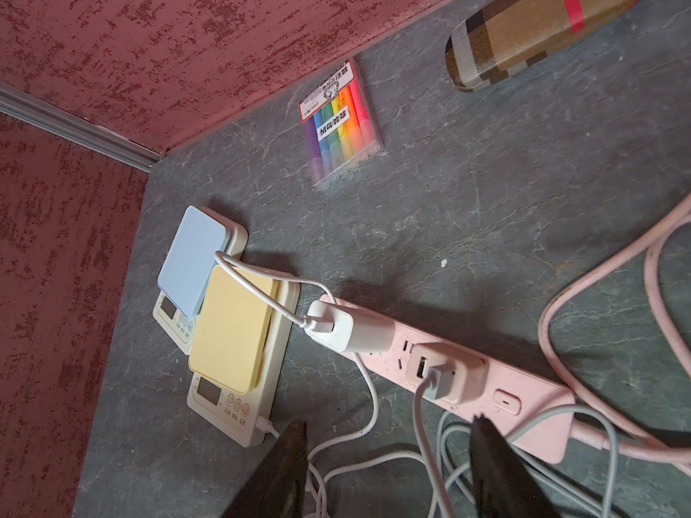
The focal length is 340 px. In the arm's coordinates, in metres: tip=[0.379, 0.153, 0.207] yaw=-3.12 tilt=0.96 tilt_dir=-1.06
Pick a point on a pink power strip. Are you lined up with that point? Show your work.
Pink power strip: pixel (524, 396)
Going straight down, the gripper lands at: (525, 406)
Gap right in the picture ≈ -0.001 m
Gap up in the picture ≈ 0.006 m
Picture right, in the arm's axes = (cos(yaw), sin(yaw)) = (cos(-3.12), sin(-3.12)) = (-1.000, -0.022)
Picture up, in the arm's axes = (-sin(yaw), cos(yaw)) = (0.022, -1.000)
Move = gap right × picture right + gap up × picture up = -0.001 × (-1.000, -0.022) + 0.006 × (0.022, -1.000) = (0.001, -0.006) m
Goal = tip + move = (0.379, 0.153) + (0.001, -0.006) = (0.380, 0.147) m
Distance to move = √(0.001² + (-0.006)²) = 0.006 m
Lined up (within 0.02 m)? 0.006 < 0.02, so yes
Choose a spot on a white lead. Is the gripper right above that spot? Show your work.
White lead: pixel (267, 426)
Going straight down, the gripper lands at: (525, 406)
Gap right in the picture ≈ -0.261 m
Gap up in the picture ≈ -0.028 m
Picture right, in the arm's axes = (cos(yaw), sin(yaw)) = (cos(-3.12), sin(-3.12)) = (-1.000, -0.022)
Picture up, in the arm's axes = (-sin(yaw), cos(yaw)) = (0.022, -1.000)
Move = gap right × picture right + gap up × picture up = -0.261 × (-1.000, -0.022) + (-0.028) × (0.022, -1.000) = (0.260, 0.034) m
Goal = tip + move = (0.379, 0.153) + (0.260, 0.034) = (0.639, 0.187) m
Distance to move = √(0.260² + 0.034²) = 0.262 m
Lined up (within 0.02 m)? 0.262 ≥ 0.02, so no
